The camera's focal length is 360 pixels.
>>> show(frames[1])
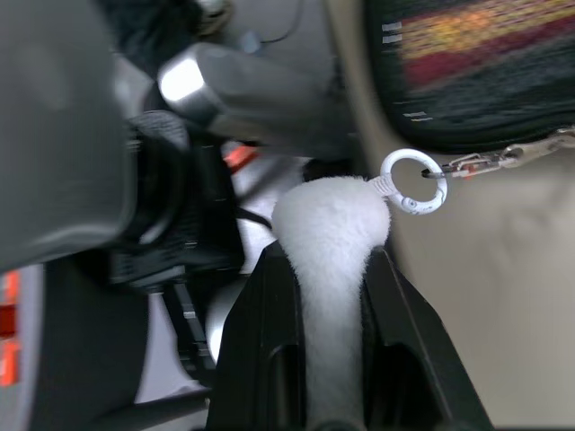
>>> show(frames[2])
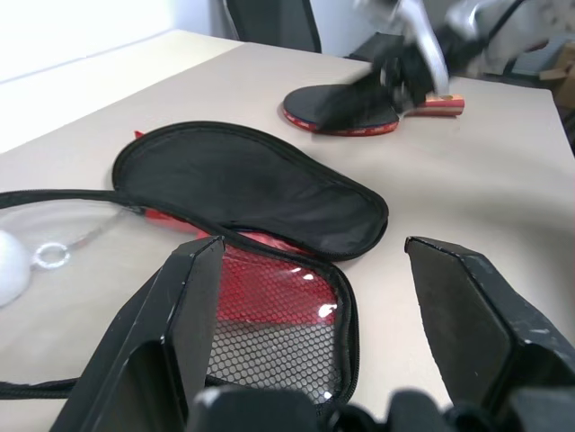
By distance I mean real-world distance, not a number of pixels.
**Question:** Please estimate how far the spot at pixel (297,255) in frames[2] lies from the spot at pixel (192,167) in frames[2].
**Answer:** 169 millimeters

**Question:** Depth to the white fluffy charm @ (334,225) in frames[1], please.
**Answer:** 75 millimeters

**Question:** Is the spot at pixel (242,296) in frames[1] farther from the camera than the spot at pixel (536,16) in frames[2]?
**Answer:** nope

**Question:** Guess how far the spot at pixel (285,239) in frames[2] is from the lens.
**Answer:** 281 millimeters

